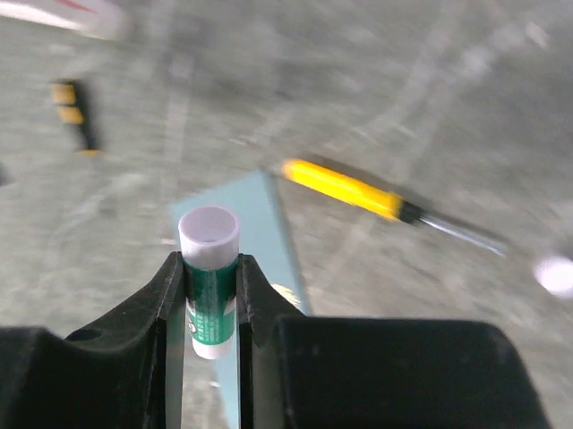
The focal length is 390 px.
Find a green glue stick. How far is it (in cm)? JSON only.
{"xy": [209, 225], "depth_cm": 12.4}
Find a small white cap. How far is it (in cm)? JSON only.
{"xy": [560, 276], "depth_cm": 21.1}
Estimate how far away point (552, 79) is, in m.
0.221
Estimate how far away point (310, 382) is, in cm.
3.1
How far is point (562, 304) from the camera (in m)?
0.228
